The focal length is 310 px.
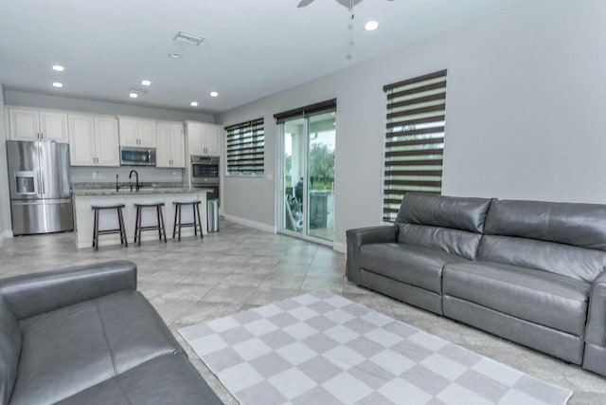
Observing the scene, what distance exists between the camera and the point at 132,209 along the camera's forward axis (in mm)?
5559

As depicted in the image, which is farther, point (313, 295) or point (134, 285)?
point (313, 295)

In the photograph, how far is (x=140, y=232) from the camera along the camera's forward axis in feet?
17.7

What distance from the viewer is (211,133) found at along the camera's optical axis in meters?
8.15

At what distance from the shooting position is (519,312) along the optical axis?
7.20 feet

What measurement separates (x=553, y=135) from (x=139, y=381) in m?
3.55

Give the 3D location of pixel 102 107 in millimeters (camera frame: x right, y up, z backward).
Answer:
(-4570, 2161, -7152)

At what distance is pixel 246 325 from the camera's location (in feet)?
8.39

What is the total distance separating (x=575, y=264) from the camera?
2.40 metres

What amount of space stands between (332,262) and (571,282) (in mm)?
2640

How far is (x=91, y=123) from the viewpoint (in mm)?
6746

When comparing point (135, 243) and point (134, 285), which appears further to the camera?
point (135, 243)

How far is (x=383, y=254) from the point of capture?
312 centimetres

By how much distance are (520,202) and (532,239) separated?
0.34 meters

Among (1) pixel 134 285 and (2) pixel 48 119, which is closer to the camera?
(1) pixel 134 285

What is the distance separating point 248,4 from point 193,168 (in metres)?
5.59

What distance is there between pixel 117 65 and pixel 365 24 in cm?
366

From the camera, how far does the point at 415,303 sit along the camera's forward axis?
113 inches

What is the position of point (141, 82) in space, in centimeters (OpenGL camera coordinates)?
(-286, 212, -556)

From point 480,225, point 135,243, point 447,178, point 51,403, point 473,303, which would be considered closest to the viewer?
point 51,403

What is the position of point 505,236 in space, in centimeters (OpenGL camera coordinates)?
(185, -31, -286)

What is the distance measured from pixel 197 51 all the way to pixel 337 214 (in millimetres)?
3042

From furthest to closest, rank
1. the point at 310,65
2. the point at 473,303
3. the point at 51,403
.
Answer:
the point at 310,65 > the point at 473,303 > the point at 51,403
